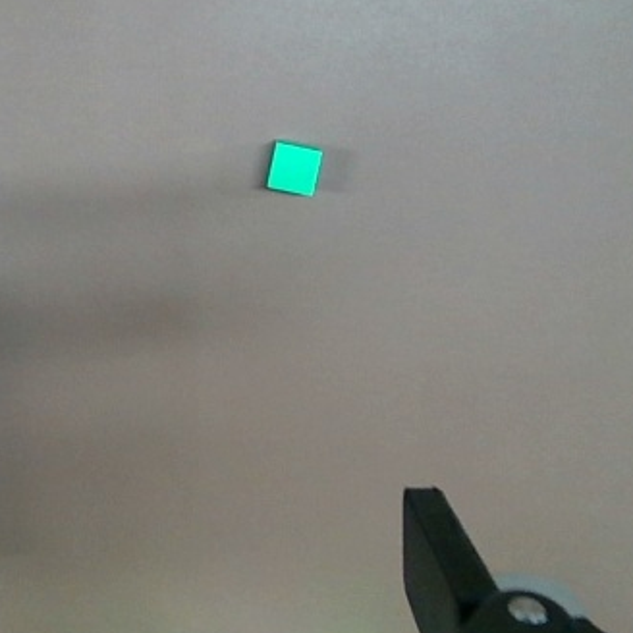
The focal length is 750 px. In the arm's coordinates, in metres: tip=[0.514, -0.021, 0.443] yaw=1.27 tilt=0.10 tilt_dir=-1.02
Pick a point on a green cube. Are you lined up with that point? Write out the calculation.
Green cube: at (296, 163)
Where the gripper would land: (253, 198)
Error right in the picture: about 0.033 m
Error up in the picture: about 0.031 m
Picture right, in the arm's axes = (cos(yaw), sin(yaw)) = (cos(1.27), sin(1.27)) = (0.296, 0.955)
Picture up, in the arm's axes = (-sin(yaw), cos(yaw)) = (-0.955, 0.296)
Move = error right * picture right + error up * picture up = 0.033 * (0.296, 0.955) + 0.031 * (-0.955, 0.296) = (-0.020, 0.041) m
Target = tip + move = (0.514, -0.021) + (-0.020, 0.041) = (0.494, 0.020) m
Length of the move = sqrt((-0.020)^2 + 0.041^2) = 0.046 m
Lined up (within 0.02 m)? 0.046 >= 0.02, so no
